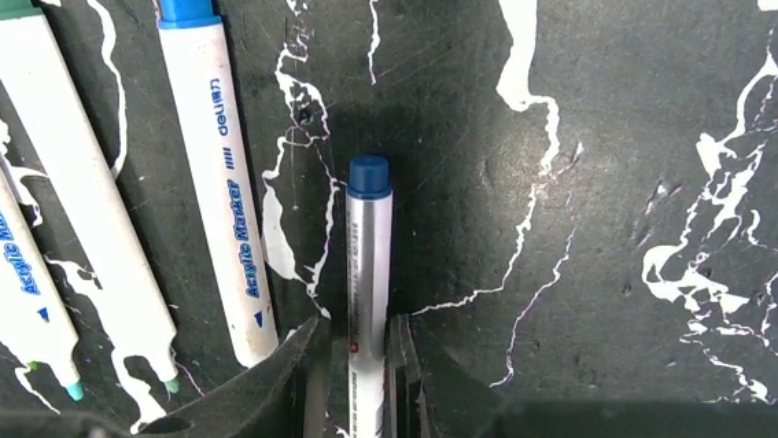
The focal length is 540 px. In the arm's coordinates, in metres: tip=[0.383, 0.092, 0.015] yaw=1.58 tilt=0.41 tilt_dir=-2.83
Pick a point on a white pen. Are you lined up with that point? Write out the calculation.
White pen: at (368, 197)
Going straight down, the gripper lands at: (359, 324)
Offset right in the image ≈ 0.003 m
Offset up in the image ≈ 0.041 m
Image right, in the arm's axes = (cos(yaw), sin(yaw)) = (cos(1.58), sin(1.58)) = (-0.009, 1.000)
Image up, in the arm's axes = (-sin(yaw), cos(yaw)) = (-1.000, -0.009)
Move = offset right × image right + offset up × image up = 0.003 × (-0.009, 1.000) + 0.041 × (-1.000, -0.009) = (-0.041, 0.003) m
Goal = tip + move = (0.383, 0.092) + (-0.041, 0.003) = (0.342, 0.095) m
Length of the move = √((-0.041)² + 0.003²) = 0.041 m
Lined up (within 0.02 m)? 0.041 ≥ 0.02, so no
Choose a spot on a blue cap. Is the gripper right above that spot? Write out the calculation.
Blue cap: at (185, 7)
Going straight down, the gripper lands at: (359, 324)
Offset right in the image ≈ -0.032 m
Offset up in the image ≈ 0.079 m
Image right, in the arm's axes = (cos(yaw), sin(yaw)) = (cos(1.58), sin(1.58)) = (-0.009, 1.000)
Image up, in the arm's axes = (-sin(yaw), cos(yaw)) = (-1.000, -0.009)
Move = offset right × image right + offset up × image up = -0.032 × (-0.009, 1.000) + 0.079 × (-1.000, -0.009) = (-0.079, -0.033) m
Goal = tip + move = (0.383, 0.092) + (-0.079, -0.033) = (0.304, 0.059) m
Length of the move = √((-0.079)² + (-0.033)²) = 0.086 m
Lined up (within 0.02 m)? 0.086 ≥ 0.02, so no
